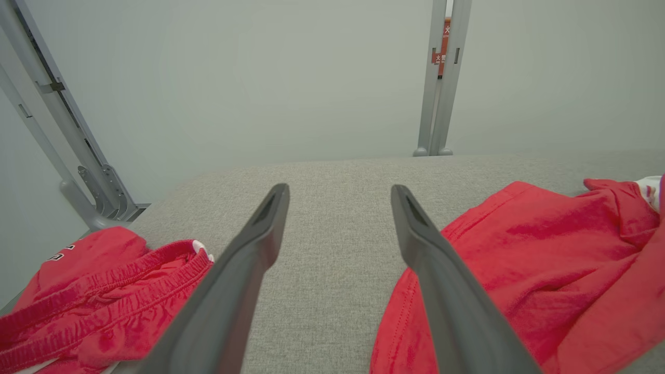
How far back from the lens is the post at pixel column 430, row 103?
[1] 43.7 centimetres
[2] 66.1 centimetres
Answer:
[2]
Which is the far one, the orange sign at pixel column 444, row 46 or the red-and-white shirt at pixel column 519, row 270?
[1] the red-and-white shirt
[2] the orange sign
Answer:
[2]
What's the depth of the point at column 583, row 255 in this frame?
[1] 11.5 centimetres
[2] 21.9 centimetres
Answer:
[2]
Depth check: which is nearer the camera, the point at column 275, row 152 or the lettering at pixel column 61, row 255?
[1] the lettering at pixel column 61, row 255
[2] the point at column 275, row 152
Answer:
[1]
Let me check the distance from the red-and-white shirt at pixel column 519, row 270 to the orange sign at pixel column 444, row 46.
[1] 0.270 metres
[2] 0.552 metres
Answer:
[2]
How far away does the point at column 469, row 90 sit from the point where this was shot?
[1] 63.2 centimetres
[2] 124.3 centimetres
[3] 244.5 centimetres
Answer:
[1]
